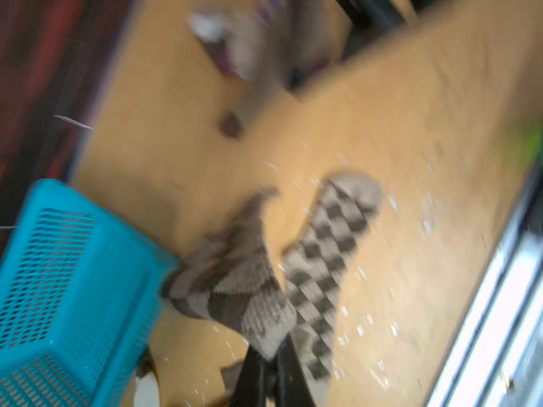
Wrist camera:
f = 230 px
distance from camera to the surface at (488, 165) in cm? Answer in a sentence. The range from the camera to the surface at (488, 165) is 30.6 cm.
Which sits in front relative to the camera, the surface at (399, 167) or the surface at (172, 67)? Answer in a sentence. Of the surface at (172, 67) and the surface at (399, 167), the one nearer the lens is the surface at (399, 167).
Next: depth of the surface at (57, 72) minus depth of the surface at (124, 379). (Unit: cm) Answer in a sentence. Along the optical axis, the surface at (57, 72) is offset behind the surface at (124, 379) by 7.6 cm.
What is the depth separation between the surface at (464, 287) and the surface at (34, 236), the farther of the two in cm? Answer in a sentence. Relative to the camera, the surface at (34, 236) is deeper than the surface at (464, 287) by 4.7 cm.
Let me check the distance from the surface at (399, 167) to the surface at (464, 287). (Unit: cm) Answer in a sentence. A straight line from the surface at (399, 167) to the surface at (464, 287) would be 16.4 cm long.
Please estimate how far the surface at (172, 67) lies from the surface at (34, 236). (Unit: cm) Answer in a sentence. The distance separating the surface at (172, 67) and the surface at (34, 236) is roughly 35.4 cm.
